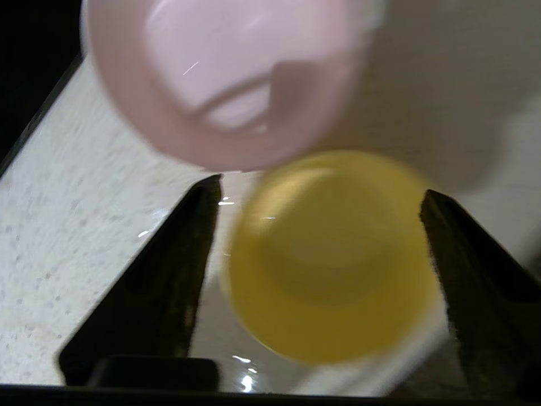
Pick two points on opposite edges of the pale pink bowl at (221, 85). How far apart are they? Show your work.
Actual size ≈ 13.6 cm
Endpoints: (103, 85), (354, 85)
Size in the image = 354 - 103 = 251 px
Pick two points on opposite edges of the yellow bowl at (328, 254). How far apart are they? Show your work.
Actual size ≈ 12.0 cm
Endpoints: (318, 154), (339, 361)
Size in the image = sqrt((339 - 318)^2 + (361 - 154)^2) = 208 px
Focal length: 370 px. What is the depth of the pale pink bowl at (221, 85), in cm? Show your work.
Depth = focal length * actual size / size in the image = 370 * 13.6 / 251 = 20.0 cm
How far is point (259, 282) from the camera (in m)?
0.225
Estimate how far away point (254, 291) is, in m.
0.217
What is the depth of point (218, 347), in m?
0.253
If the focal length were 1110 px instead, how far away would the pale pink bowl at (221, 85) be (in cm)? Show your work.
Depth = focal length * actual size / size in the image = 1110 * 13.6 / 251 = 60.1 cm
